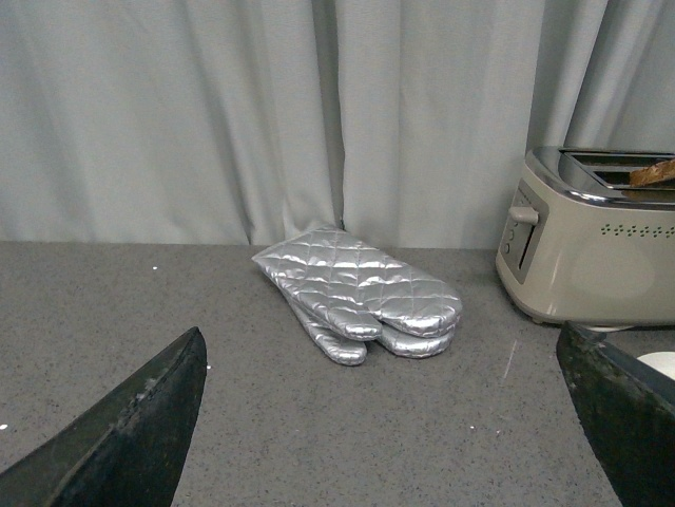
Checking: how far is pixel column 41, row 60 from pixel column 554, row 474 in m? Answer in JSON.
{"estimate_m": 0.742}
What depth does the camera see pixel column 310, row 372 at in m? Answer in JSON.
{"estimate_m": 0.463}
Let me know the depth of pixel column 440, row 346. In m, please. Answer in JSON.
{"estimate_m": 0.479}
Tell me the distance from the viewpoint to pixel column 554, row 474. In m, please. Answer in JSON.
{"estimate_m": 0.365}
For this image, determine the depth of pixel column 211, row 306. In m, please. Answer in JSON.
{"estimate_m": 0.555}
